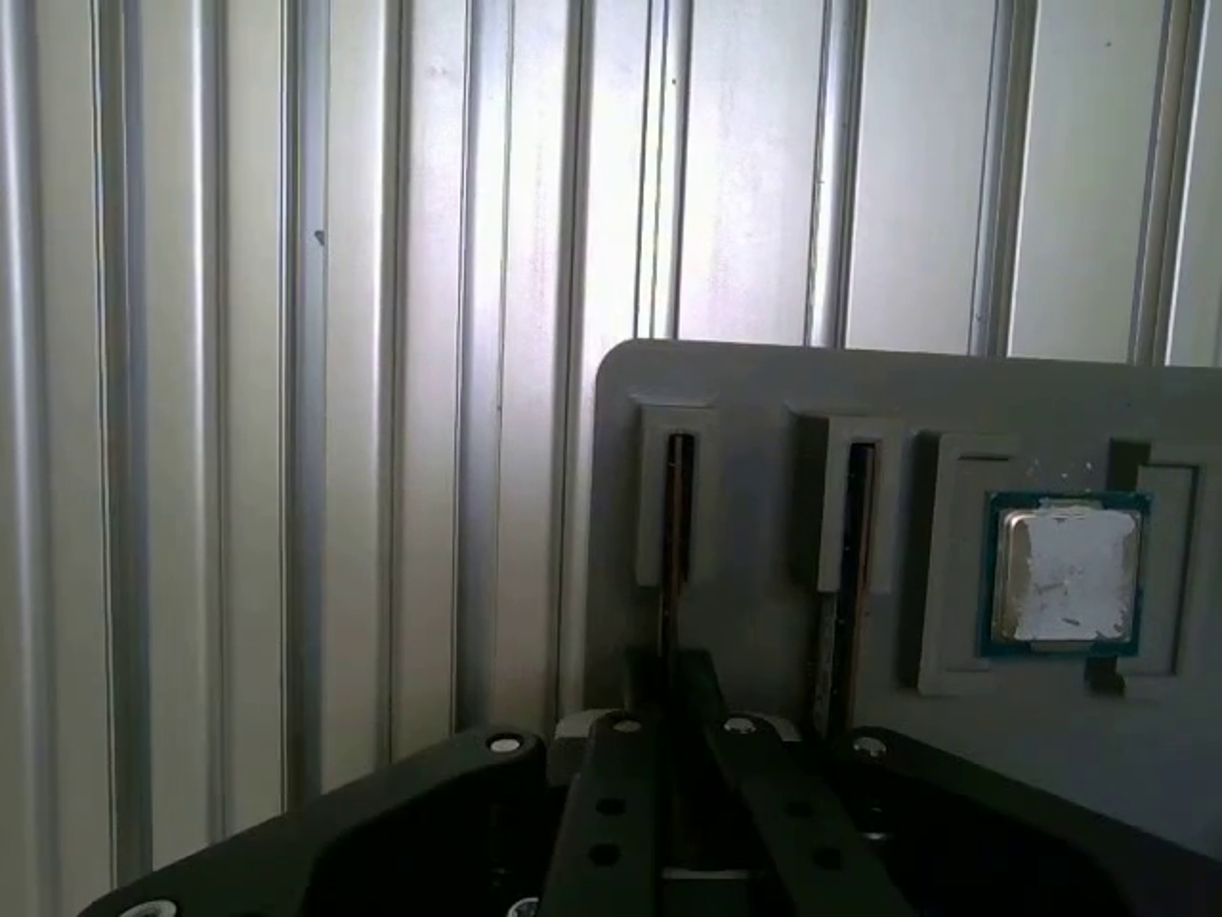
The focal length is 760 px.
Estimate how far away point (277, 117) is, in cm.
16.4
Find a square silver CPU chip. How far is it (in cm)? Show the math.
Position in the image: (1062, 554)
Edges: (1064, 495), (1064, 652)
Size in the image = 652 - 495 = 157 px
True size ~ 3.5 cm
Distance from the camera = focal length * true size / size in the image = 760 * 3.5 / 157 = 16.9 cm
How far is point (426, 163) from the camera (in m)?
0.166
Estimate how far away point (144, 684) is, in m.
0.174
